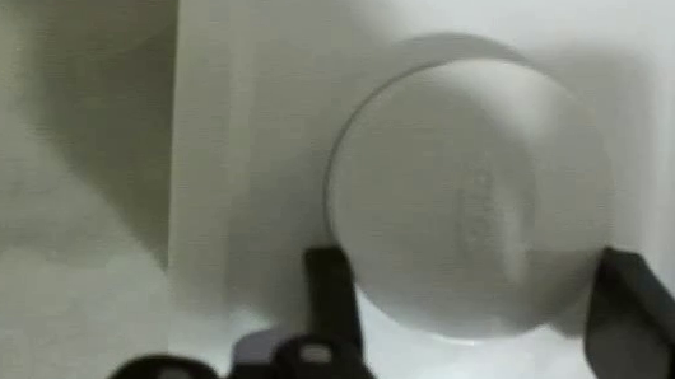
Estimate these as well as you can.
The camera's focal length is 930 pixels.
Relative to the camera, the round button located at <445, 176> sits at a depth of 16.2 cm.
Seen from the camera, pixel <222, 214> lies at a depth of 16.7 cm.
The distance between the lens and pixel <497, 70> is 16.2 cm.
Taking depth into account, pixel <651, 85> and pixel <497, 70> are 3.3 cm apart.
